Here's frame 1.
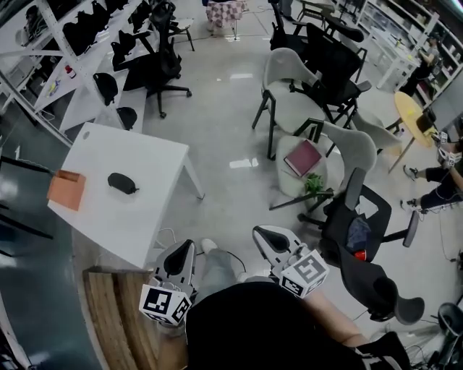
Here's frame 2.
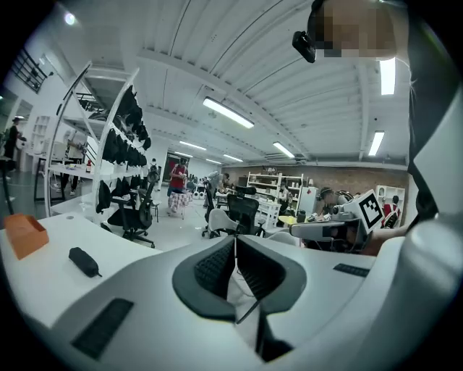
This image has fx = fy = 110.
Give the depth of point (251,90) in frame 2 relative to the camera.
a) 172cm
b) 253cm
a
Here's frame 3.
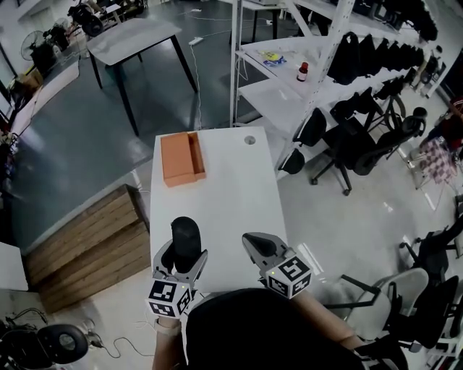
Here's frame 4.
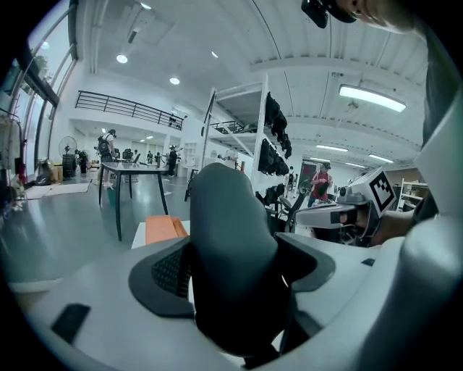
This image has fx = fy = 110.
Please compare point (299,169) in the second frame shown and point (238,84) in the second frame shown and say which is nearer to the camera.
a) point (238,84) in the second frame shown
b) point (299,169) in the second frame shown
a
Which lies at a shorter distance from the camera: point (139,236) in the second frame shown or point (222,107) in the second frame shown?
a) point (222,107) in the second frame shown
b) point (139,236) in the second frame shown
b
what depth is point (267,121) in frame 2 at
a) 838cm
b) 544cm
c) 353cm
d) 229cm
d
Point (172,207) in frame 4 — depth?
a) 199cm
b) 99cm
a
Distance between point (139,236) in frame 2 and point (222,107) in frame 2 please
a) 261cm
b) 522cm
a
